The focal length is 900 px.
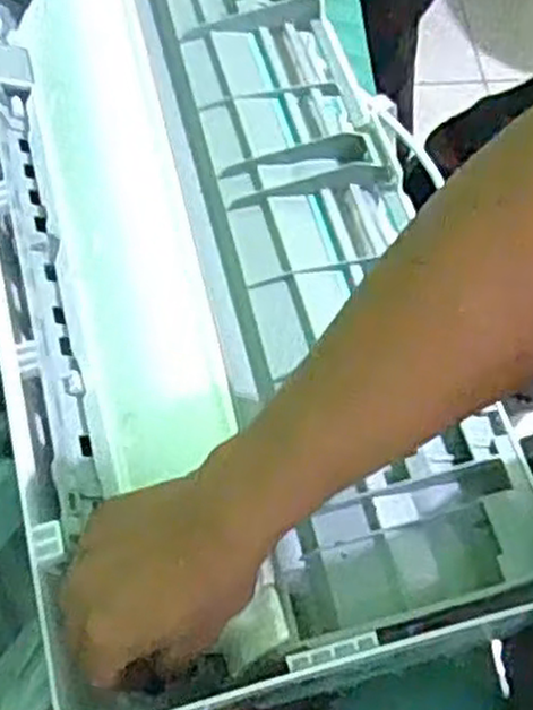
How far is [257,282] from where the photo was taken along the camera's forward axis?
557 mm

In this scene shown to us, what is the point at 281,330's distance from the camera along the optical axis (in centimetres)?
54.0

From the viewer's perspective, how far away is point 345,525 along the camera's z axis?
48.3 centimetres

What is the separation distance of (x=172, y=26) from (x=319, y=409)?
394 mm

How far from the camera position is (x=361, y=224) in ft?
1.921

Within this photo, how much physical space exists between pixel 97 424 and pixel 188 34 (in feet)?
0.966

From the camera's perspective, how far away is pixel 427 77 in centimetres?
190.0

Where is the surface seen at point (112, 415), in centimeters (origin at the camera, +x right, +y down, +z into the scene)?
(-9.6, 3.8, 55.6)

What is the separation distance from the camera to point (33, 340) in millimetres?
587

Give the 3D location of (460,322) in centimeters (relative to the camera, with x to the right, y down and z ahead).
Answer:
(7.4, -1.2, 35.5)

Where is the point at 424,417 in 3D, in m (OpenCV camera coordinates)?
(0.066, 0.027, 0.382)

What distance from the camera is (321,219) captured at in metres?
0.585

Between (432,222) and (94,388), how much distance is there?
28.9cm

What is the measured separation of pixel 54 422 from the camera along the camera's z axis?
0.563 meters

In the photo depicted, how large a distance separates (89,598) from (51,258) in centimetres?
28.9

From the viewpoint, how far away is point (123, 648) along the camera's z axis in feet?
1.393
